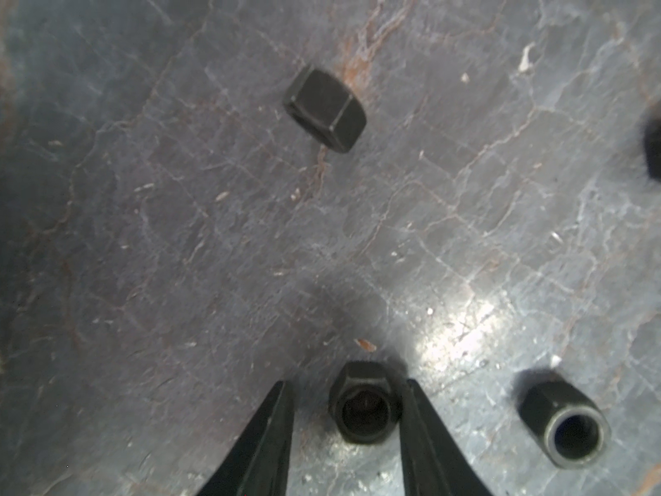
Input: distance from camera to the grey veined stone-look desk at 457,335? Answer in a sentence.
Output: The depth of the grey veined stone-look desk at 457,335 is 9.4 cm.
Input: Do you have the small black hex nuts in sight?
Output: Yes.
